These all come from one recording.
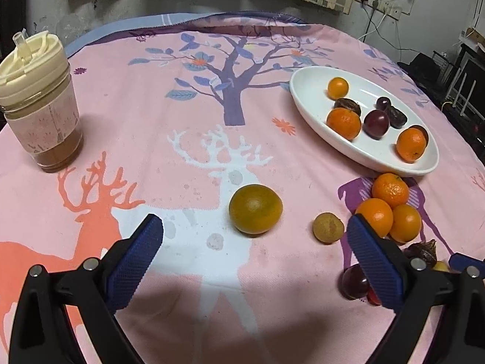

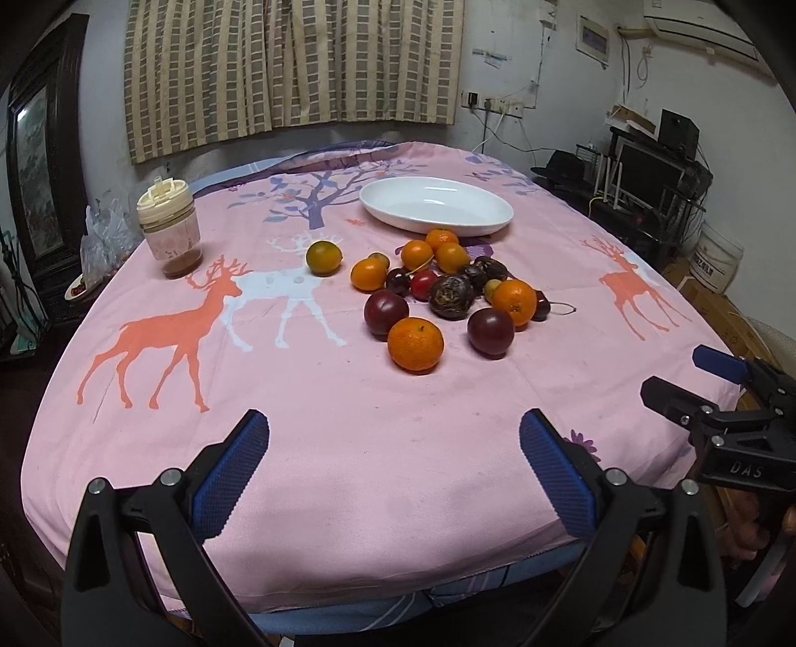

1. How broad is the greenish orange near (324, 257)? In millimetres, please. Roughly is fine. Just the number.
43
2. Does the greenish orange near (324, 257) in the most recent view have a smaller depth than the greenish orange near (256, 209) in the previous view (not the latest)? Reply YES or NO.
NO
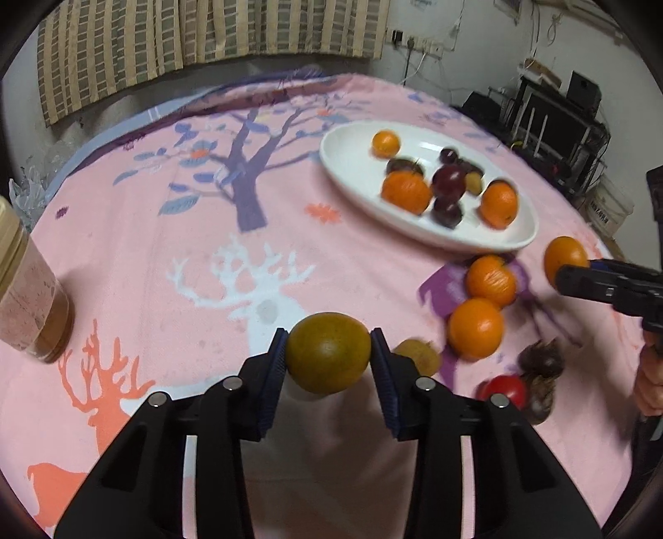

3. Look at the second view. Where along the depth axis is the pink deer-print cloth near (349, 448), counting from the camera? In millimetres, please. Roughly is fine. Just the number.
186
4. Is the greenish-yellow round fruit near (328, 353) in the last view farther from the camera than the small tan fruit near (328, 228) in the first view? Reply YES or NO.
NO
